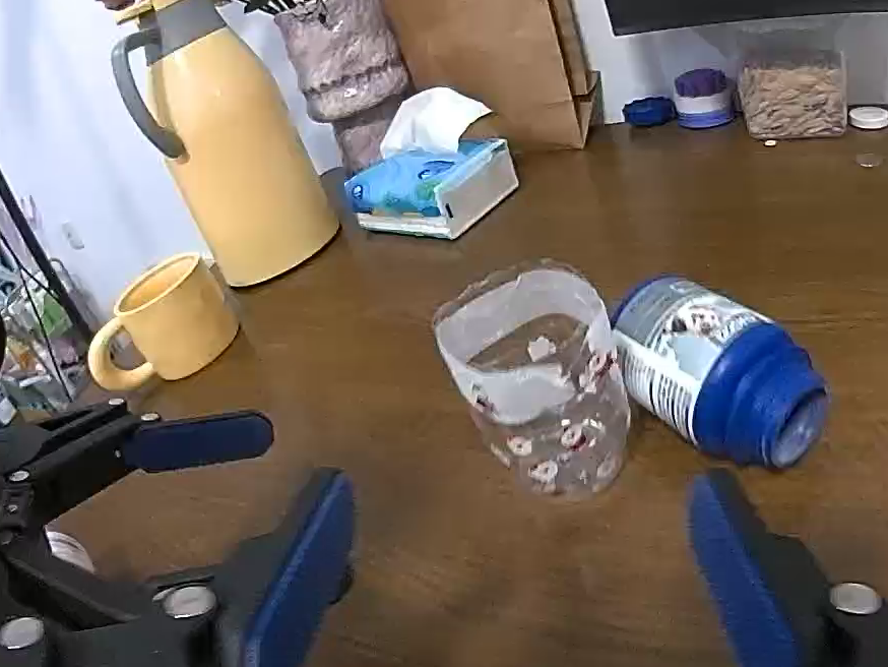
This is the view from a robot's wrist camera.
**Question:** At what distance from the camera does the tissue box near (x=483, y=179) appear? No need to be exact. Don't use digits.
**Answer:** Five hundred forty-two millimetres

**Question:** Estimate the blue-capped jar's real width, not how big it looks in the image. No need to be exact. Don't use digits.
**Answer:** Fifty-nine millimetres

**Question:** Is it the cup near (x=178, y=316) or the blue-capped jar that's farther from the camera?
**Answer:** The cup

